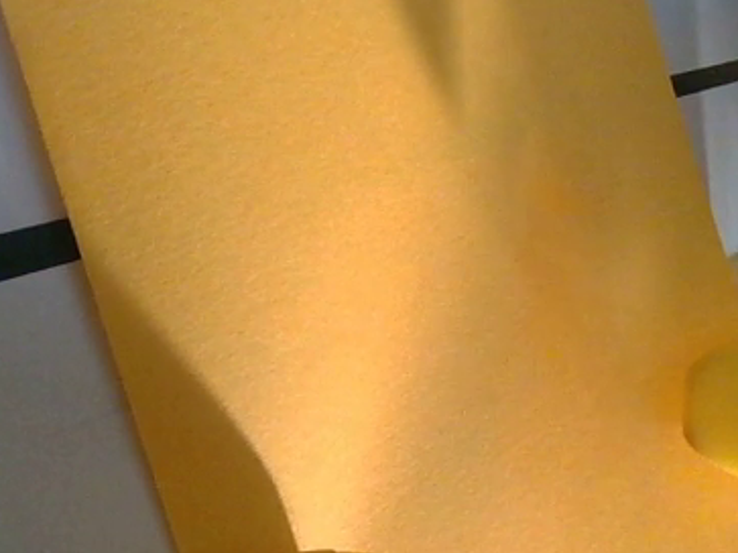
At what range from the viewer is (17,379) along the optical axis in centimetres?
6.9

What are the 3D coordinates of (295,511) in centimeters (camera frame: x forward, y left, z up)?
(9.1, 0.8, -2.7)

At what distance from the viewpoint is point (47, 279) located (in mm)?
70

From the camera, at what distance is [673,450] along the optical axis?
14.6 cm

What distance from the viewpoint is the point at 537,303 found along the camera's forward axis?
11.9cm

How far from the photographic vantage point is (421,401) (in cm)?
10.4

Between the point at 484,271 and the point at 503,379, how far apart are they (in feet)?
0.052

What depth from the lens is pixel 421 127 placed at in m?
0.101

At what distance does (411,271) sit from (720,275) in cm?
7.4

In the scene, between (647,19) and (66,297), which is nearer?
(66,297)

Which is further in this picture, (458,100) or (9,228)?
(458,100)

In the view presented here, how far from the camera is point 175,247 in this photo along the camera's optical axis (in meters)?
0.079

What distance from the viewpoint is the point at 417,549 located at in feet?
0.343

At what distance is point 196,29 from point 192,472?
0.045 m

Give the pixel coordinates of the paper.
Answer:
(381, 173)

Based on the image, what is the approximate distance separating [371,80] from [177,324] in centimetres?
3.7

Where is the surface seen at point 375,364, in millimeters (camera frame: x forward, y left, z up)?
(98, -1, -11)

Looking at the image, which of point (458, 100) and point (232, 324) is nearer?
point (232, 324)
